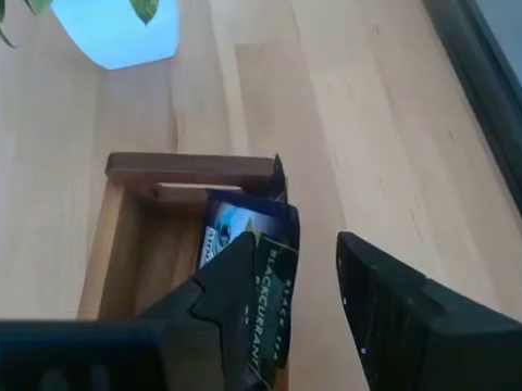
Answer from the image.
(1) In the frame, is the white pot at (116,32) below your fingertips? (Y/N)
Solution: N
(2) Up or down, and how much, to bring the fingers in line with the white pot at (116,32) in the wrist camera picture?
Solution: Up by 0.072m
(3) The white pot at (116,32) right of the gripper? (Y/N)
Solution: N
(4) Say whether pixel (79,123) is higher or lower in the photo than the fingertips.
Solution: Higher
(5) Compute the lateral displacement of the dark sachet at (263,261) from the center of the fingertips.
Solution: Left by 0.008m
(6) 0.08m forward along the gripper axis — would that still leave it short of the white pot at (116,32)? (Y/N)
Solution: Y
